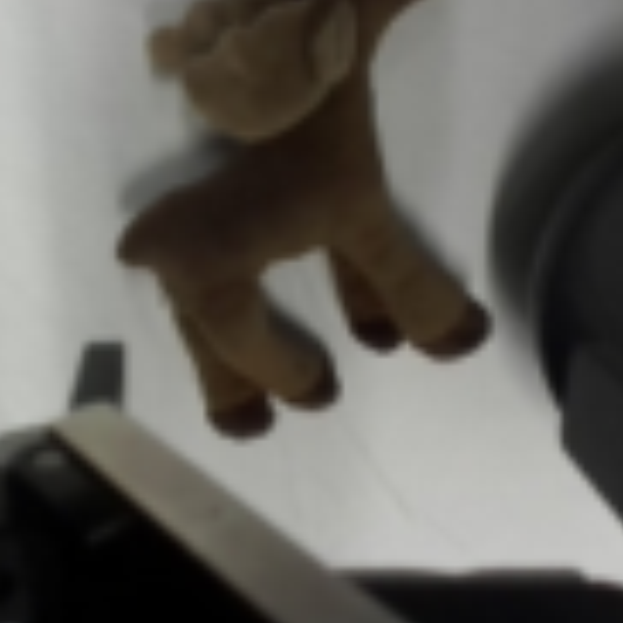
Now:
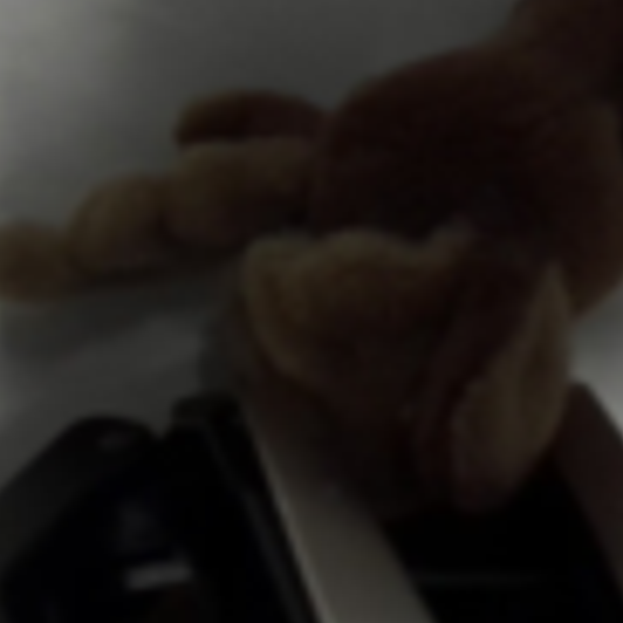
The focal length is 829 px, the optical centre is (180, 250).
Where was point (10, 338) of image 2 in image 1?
[170, 90]
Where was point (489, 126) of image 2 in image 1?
out of view
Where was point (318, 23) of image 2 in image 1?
out of view
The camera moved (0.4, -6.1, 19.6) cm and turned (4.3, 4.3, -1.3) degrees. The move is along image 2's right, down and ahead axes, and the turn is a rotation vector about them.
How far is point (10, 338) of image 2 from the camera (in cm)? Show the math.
Same point in image 1: (170, 90)
Lens distortion: small
With the camera's turn undone = (170, 90) rotated by (-4.3, -4.3, 1.3) degrees = (111, 152)
Parallax in y = 152 - 338 = -186 px
Pixels from centre = 152 - 250 = -98 px
Depth = (focal length * move down - pixels from centre * move ahead) / parallax = (829 * (-6.1) - (-98) * 19.6) / (-186) = (-5056.9 - (-1920.8)) / (-186) = -3136.1 / (-186) = 16.9 cm
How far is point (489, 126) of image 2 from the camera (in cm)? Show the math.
Same point in image 1: out of view, so can't triangulate
Depth: about 10.9 cm
